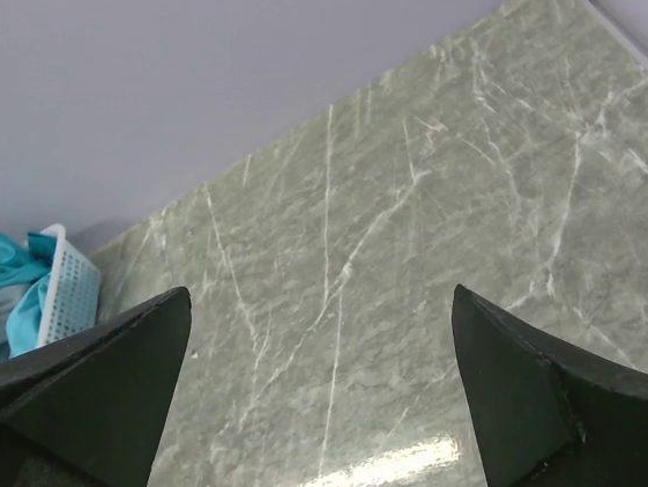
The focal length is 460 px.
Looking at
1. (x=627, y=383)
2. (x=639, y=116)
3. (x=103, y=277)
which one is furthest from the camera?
(x=103, y=277)

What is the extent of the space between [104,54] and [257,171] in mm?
246

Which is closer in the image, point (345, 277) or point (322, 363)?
point (322, 363)

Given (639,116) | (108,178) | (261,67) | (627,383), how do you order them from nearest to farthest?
(627,383), (639,116), (261,67), (108,178)

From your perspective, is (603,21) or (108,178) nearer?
(603,21)

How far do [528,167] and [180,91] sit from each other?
0.448 metres

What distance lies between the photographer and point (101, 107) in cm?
60.8

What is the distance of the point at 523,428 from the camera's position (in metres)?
0.090

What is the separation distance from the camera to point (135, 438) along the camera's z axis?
11.0 cm

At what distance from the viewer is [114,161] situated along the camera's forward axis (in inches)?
26.90

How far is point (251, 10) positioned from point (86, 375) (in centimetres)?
54.7

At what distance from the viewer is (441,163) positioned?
52.3 centimetres

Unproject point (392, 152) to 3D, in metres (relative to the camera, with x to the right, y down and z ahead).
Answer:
(0.086, -0.115, 0.569)

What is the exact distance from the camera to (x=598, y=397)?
0.065 meters

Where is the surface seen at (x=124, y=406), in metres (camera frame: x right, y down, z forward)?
(-0.046, 0.037, 0.105)

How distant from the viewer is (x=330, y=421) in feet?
1.503

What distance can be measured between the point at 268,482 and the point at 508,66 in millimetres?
539

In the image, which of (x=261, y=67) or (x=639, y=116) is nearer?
(x=639, y=116)

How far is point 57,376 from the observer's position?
8.1cm

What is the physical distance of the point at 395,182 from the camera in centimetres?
54.5

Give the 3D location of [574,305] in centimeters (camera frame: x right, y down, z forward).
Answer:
(21.8, 5.4, 38.8)

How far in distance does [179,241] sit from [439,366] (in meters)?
0.454

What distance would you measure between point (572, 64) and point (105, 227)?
0.741 m
